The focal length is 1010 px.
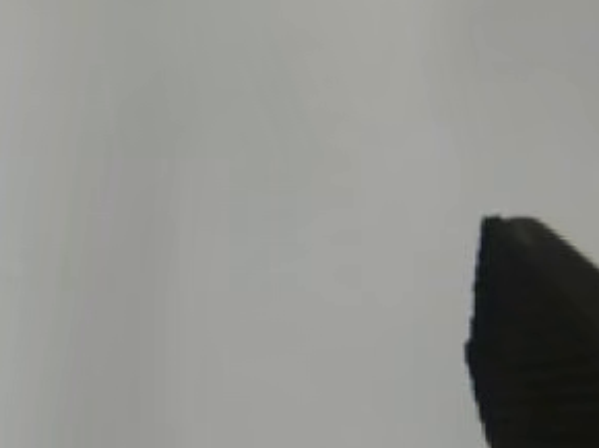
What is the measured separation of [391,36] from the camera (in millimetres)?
336

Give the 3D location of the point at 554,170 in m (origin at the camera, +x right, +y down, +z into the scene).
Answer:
(0.089, -0.019, 0.362)

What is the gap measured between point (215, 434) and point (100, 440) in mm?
37

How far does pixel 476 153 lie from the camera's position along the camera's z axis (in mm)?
352

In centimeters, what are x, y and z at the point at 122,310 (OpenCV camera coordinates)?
(-5.5, 2.7, 32.0)

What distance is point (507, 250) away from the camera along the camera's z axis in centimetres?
11.2

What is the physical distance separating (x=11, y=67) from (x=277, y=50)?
0.278ft

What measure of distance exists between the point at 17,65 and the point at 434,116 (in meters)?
0.139

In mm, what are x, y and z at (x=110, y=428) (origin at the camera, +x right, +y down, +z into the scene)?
(-59, 63, 323)

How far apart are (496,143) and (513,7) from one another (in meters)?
0.047

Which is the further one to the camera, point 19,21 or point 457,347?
point 457,347

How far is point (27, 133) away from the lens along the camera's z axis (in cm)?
30.3

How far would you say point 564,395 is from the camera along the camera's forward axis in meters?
0.100

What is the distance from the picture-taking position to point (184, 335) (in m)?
0.327

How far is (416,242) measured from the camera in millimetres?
349

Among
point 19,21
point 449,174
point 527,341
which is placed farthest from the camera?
point 449,174

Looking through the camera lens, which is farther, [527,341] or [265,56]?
[265,56]

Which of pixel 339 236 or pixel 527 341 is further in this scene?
pixel 339 236

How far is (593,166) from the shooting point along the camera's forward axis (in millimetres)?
367

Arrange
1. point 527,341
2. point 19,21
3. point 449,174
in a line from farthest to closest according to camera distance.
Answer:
point 449,174 → point 19,21 → point 527,341

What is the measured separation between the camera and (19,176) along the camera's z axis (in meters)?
0.304

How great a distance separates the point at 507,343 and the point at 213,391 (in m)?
0.228

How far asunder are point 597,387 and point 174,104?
0.238 meters
